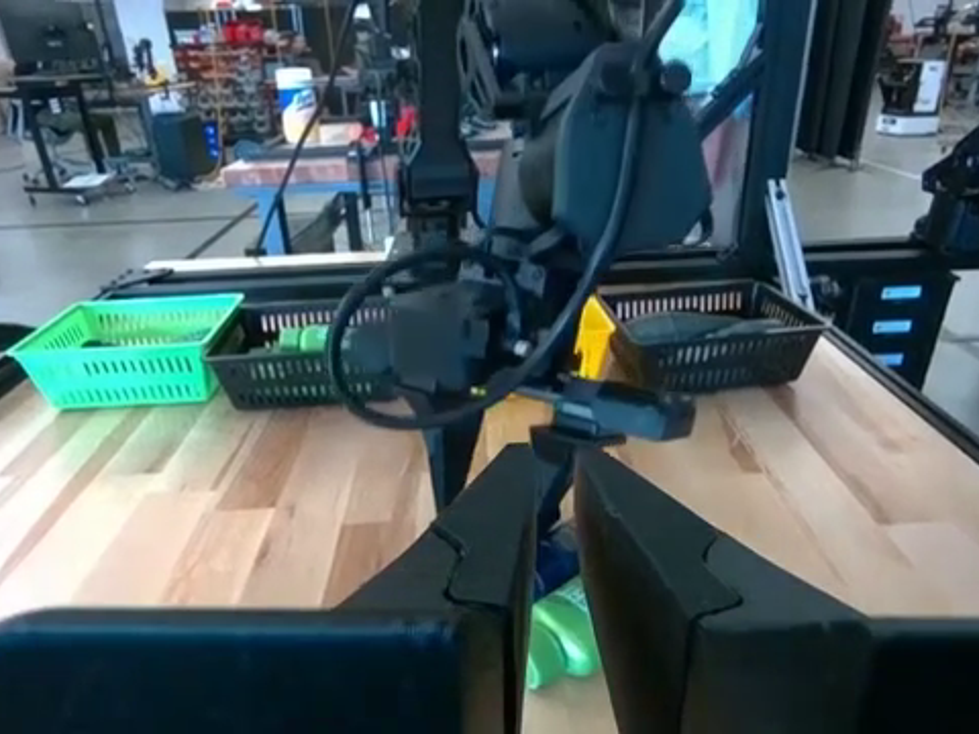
How broad is the green bin at pixel column 113, row 355?
1: 3.7 centimetres
2: 14.3 centimetres
3: 7.3 centimetres
2: 14.3 centimetres
